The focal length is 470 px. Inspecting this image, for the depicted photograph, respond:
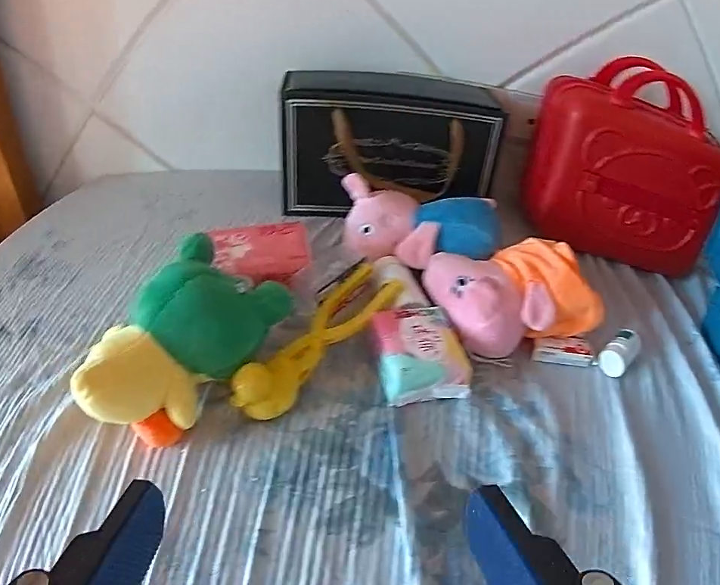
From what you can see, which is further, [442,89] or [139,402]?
[442,89]

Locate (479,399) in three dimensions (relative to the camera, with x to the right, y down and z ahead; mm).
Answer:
(112, 95, 413)

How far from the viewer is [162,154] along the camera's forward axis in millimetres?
689

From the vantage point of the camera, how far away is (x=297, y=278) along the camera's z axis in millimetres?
439

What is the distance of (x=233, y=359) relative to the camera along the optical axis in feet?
1.183

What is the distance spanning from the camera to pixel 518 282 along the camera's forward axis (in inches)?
17.36

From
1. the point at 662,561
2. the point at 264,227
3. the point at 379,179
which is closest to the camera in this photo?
the point at 662,561

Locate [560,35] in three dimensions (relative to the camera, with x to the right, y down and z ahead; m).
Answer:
(0.290, -0.374, 0.549)

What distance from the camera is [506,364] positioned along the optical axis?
0.447m

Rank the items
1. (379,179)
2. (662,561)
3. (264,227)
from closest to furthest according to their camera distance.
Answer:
(662,561)
(264,227)
(379,179)

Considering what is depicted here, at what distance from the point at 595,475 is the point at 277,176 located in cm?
58.8

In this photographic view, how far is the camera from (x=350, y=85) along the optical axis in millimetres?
521

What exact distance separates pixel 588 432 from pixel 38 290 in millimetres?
644

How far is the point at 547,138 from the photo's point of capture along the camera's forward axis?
0.539m

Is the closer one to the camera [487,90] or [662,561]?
[662,561]

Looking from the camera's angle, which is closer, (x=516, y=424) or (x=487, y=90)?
(x=516, y=424)

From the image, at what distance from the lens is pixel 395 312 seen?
0.427 metres

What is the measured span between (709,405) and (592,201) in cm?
28.7

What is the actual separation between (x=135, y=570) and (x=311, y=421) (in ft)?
1.010

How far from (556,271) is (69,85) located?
738 mm

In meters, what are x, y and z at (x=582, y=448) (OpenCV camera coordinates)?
(0.213, 0.137, 0.384)

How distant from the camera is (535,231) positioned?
63.6cm

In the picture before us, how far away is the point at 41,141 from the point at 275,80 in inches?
16.79
